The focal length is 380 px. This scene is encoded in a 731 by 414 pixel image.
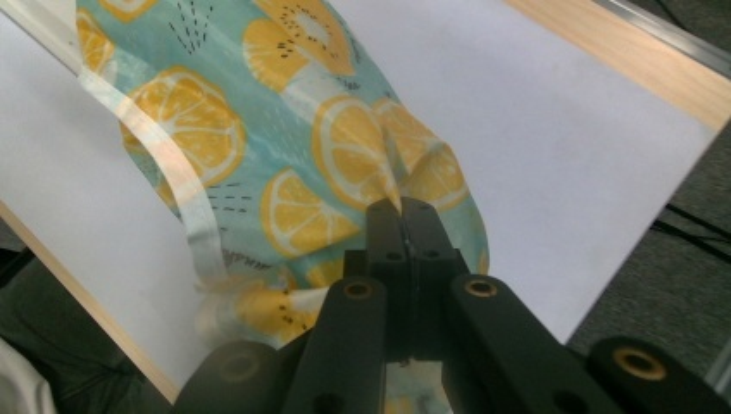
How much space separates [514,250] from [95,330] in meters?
0.54

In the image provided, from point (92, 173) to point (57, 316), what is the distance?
22.5 cm

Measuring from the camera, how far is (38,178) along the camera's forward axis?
0.40 m

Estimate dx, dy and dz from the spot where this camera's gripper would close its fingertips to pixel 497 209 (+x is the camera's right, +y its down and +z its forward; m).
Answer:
(0.115, -0.004, 0.238)

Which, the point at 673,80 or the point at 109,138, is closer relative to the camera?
the point at 673,80

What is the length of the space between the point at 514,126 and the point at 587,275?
151 millimetres

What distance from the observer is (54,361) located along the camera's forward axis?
479 mm

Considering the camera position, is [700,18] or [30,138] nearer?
[30,138]

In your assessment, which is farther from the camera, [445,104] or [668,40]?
[668,40]

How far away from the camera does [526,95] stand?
368 mm

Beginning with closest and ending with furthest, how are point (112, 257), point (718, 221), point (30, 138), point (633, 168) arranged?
1. point (633, 168)
2. point (112, 257)
3. point (30, 138)
4. point (718, 221)

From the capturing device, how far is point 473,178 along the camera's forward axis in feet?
1.18

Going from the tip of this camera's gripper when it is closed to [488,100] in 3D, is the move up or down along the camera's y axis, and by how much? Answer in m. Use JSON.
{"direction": "up", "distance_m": 0.111}

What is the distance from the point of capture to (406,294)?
3.23 inches

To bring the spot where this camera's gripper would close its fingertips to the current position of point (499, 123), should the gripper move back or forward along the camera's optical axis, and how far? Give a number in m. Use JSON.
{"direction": "forward", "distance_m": 0.253}

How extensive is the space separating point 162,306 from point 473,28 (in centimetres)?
41.8

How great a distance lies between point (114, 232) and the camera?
1.252ft

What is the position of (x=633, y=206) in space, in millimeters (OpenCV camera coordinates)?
(245, 0, 339)

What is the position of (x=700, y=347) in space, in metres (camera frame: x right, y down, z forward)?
(0.831, 0.349, 0.922)

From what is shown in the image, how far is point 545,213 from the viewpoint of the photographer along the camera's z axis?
34.5 cm

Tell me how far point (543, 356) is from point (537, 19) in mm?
423

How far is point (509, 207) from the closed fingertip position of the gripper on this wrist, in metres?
0.27

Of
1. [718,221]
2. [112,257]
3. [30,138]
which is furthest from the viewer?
[718,221]

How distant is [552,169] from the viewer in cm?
35.2

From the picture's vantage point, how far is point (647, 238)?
976 mm

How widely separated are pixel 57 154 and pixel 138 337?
0.22 meters

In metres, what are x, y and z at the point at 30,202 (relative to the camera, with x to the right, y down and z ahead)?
(-0.357, -0.004, 0.398)
